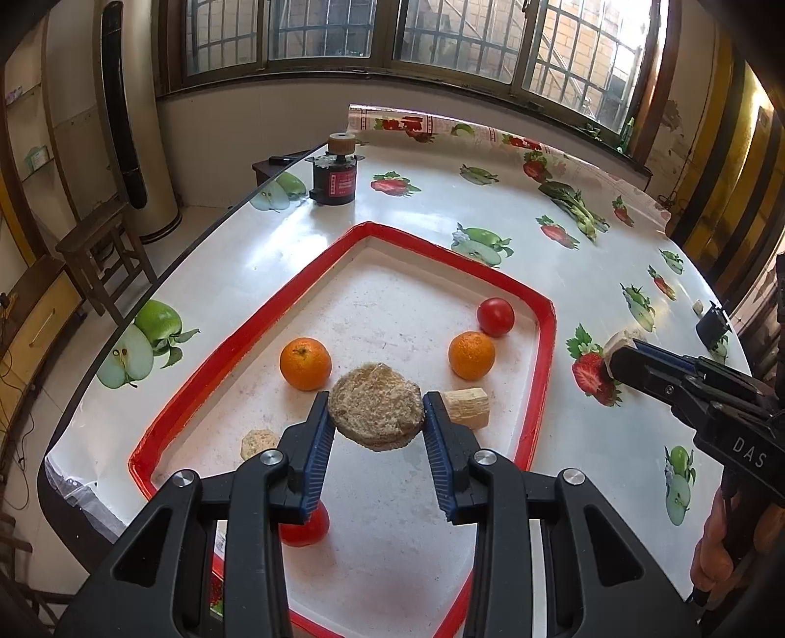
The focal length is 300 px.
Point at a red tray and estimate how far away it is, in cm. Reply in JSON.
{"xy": [542, 372], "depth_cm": 20.4}
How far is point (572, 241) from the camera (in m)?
0.392
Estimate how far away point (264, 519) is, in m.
0.055
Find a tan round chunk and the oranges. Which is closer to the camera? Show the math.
Tan round chunk: at (375, 410), depth ~ 10.4 cm
Oranges: at (304, 363), depth ~ 18.6 cm
Depths: 10.4 < 18.6
Closer: tan round chunk
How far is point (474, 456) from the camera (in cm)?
7.9
